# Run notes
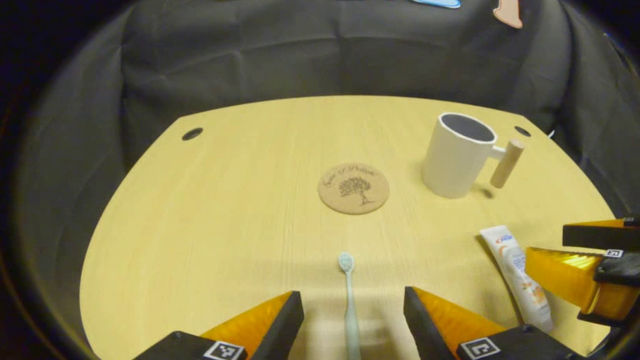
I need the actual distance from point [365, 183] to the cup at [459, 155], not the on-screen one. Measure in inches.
Point [365, 183] and the cup at [459, 155] sit about 5.9 inches from each other.
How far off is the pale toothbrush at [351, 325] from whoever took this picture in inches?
The distance from the camera to the pale toothbrush at [351, 325] comes out to 6.8 inches.
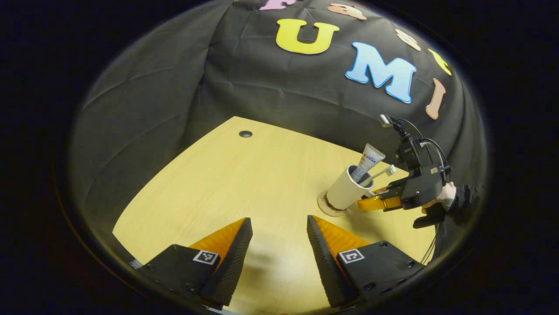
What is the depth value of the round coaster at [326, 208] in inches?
The round coaster at [326, 208] is at a depth of 14.9 inches.
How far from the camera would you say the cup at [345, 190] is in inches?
Measured from the camera, the cup at [345, 190] is 12.5 inches away.
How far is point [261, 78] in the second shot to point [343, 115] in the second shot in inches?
The direct distance between point [261, 78] in the second shot and point [343, 115] in the second shot works out to 23.0 inches.
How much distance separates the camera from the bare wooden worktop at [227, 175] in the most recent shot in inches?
Measured from the camera, the bare wooden worktop at [227, 175] in the most recent shot is 17.0 inches away.
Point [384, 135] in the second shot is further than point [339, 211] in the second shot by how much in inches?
With point [339, 211] in the second shot set to zero depth, point [384, 135] in the second shot sits at 12.2 inches.
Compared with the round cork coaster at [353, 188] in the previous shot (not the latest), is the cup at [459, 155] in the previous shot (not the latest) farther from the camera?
no
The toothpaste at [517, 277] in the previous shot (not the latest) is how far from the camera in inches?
Looking through the camera, the toothpaste at [517, 277] in the previous shot (not the latest) is about 6.0 inches away.
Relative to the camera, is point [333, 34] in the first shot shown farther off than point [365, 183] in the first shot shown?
yes
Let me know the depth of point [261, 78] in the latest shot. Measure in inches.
From the look of it, point [261, 78] in the latest shot is 29.8 inches from the camera.
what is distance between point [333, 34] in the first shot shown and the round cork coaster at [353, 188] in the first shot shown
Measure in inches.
The distance of point [333, 34] in the first shot shown from the round cork coaster at [353, 188] in the first shot shown is about 26.9 inches.
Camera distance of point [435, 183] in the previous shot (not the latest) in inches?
From the lens, point [435, 183] in the previous shot (not the latest) is about 11.9 inches away.
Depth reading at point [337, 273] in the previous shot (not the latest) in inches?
Relative to the camera, point [337, 273] in the previous shot (not the latest) sits at a depth of 9.0 inches.
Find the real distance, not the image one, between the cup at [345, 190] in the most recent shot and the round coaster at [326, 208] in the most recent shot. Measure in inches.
The Euclidean distance from the cup at [345, 190] in the most recent shot to the round coaster at [326, 208] in the most recent shot measures 4.1 inches.
